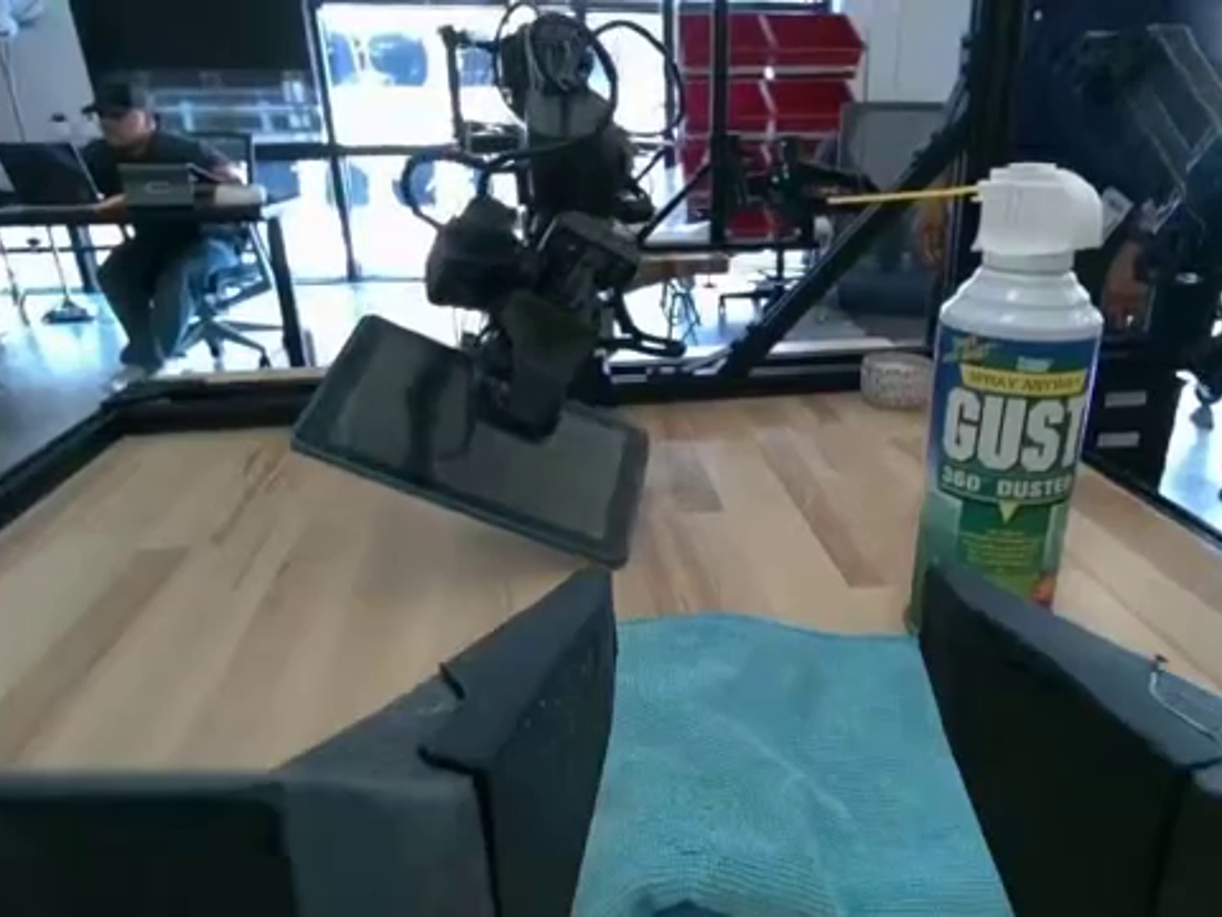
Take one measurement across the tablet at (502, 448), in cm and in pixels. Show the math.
Physical size ≈ 19.9 cm
Endpoints: (327, 380), (638, 502)
Size in the image = √((638 - 327)² + (502 - 380)²) = 334 px
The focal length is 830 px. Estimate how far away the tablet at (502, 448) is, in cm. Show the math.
Depth = focal length · physical size / size in the image = 830 · 19.9 / 334 = 49.5 cm
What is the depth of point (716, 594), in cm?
45.0
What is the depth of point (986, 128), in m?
0.688
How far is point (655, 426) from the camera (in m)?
0.681
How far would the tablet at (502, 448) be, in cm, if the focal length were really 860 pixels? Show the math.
Depth = focal length · physical size / size in the image = 860 · 19.9 / 334 = 51.2 cm
